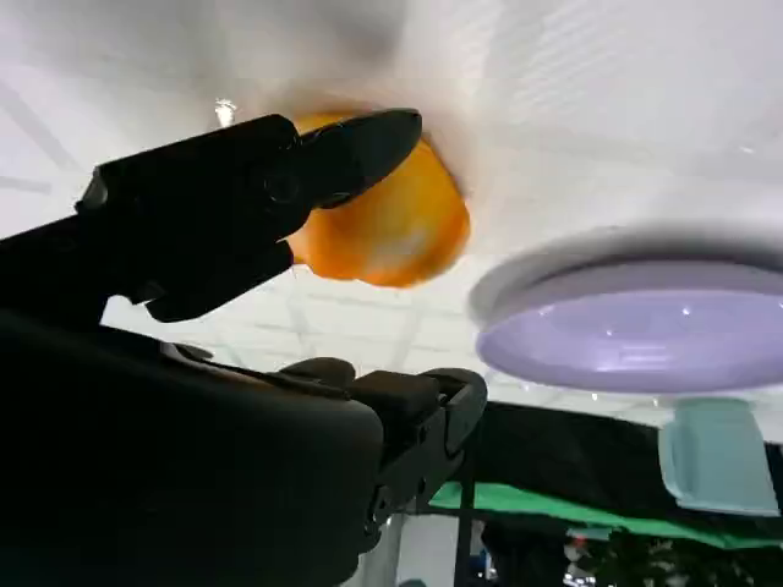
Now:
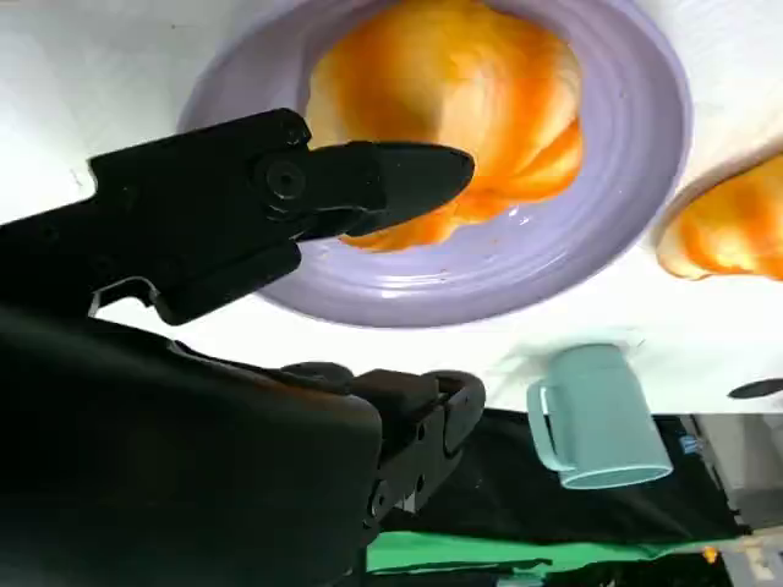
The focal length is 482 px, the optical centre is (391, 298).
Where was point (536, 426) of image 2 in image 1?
[663, 457]
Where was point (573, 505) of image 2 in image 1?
[659, 488]
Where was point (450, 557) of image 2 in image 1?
[538, 509]
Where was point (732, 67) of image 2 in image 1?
out of view
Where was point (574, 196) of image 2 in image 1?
[749, 335]
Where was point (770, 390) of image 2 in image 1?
out of view
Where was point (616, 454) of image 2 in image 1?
[730, 493]
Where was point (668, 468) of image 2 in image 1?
[775, 511]
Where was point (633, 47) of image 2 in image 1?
out of view
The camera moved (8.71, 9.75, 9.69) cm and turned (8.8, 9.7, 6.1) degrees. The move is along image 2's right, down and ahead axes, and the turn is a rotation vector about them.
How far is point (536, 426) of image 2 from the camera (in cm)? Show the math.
Same point in image 1: (663, 457)
Lens distortion: small
Corrected for the turn = (663, 457) rotated by (-8.8, -9.7, -6.1) degrees = (594, 501)
Disparity in y = 501 - 426 = 75 px
Pixels from centre = 501 - 298 = 203 px
Depth = (focal length * move down - pixels from centre * move ahead) / disparity = (482 * 9.75 - 203 * 9.69) / 75 = (4699.5 - 1967.07) / 75 = 2732.43 / 75 = 36.4 cm
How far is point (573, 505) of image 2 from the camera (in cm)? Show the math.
Same point in image 1: (659, 488)
Lens distortion: small
Corrected for the turn = (659, 488) rotated by (-8.8, -9.7, -6.1) degrees = (596, 534)
Disparity in y = 534 - 505 = 29 px
Pixels from centre = 534 - 298 = 236 px
Depth = (focal length * move down - pixels from centre * move ahead) / disparity = (482 * 9.75 - 236 * 9.69) / 29 = (4699.5 - 2286.84) / 29 = 2412.66 / 29 = 83.2 cm
